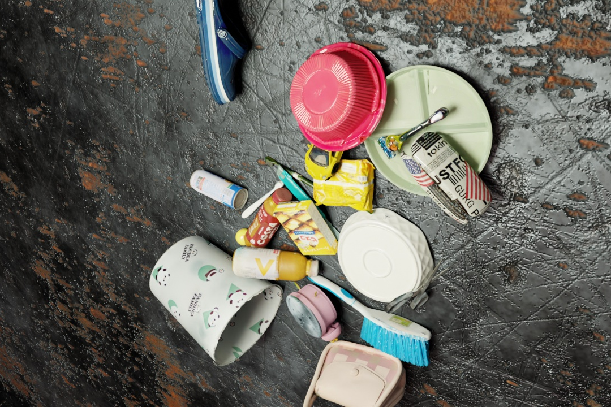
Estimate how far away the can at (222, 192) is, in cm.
120.5
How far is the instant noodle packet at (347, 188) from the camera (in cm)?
100.9
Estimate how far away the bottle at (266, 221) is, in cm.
115.4
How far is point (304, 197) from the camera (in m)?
1.090
